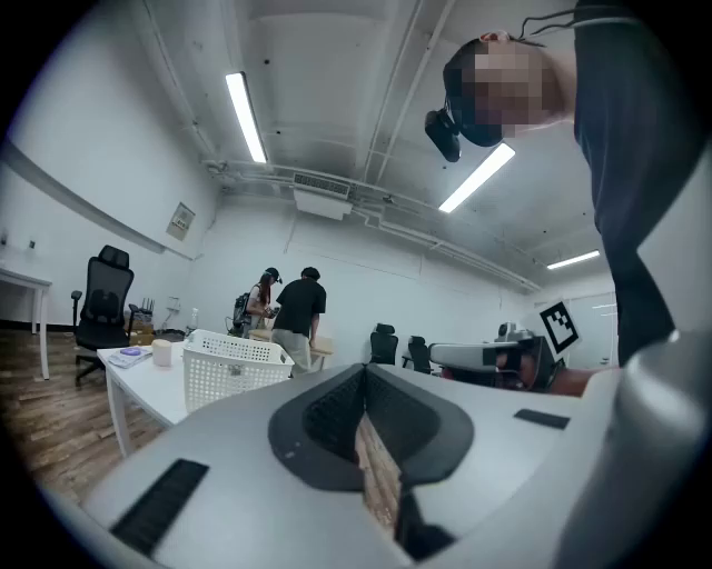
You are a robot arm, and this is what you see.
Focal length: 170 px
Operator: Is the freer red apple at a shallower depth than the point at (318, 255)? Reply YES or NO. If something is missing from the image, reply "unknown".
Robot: unknown
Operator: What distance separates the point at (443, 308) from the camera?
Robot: 3.12 m
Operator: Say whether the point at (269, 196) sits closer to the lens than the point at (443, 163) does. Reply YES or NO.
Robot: NO
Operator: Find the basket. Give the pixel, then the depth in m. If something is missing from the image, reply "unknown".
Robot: (228, 372), 0.39 m
